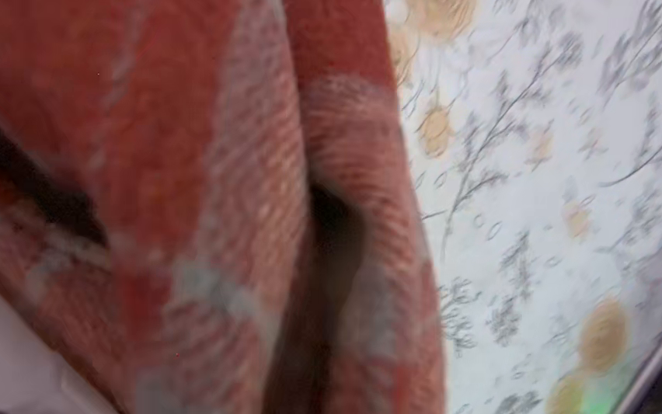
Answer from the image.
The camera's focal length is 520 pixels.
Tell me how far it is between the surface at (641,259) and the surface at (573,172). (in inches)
It comes to 3.2 inches.
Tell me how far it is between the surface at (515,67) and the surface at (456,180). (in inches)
It comes to 2.4 inches.
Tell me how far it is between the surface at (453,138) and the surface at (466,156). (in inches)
It comes to 0.4 inches.
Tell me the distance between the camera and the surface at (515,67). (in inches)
Around 10.0 inches.
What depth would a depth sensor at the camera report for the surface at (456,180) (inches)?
Close to 9.7 inches.
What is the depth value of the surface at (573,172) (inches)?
Around 11.3 inches.
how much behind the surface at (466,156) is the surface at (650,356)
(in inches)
The surface at (650,356) is farther by 4.0 inches.
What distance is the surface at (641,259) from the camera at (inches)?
Roughly 13.0 inches from the viewpoint.
